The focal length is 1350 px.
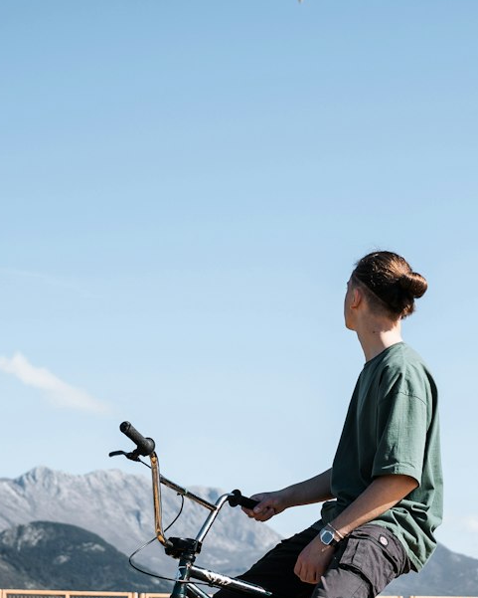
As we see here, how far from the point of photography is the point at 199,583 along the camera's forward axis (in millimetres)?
4230

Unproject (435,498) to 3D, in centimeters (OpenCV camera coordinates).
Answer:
(63, 64, 429)

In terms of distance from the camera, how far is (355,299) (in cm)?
449

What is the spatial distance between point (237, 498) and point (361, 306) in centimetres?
75

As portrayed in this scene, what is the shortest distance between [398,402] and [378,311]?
16.7 inches

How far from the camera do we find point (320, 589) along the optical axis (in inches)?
156

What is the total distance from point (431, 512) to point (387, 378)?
0.45 metres

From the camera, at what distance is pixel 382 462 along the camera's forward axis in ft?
13.4

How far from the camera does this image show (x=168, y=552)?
4.19m

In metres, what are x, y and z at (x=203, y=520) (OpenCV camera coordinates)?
(-0.11, 0.70, 4.29)

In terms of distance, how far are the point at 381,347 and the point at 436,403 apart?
26 centimetres

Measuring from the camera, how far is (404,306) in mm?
4447

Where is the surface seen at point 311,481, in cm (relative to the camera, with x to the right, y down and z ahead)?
(25, 63, 464)

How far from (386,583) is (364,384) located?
63cm

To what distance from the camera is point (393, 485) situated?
4.09 metres

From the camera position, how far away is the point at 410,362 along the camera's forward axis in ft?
14.0

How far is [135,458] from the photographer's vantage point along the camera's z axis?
422 cm

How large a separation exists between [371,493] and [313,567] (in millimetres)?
282
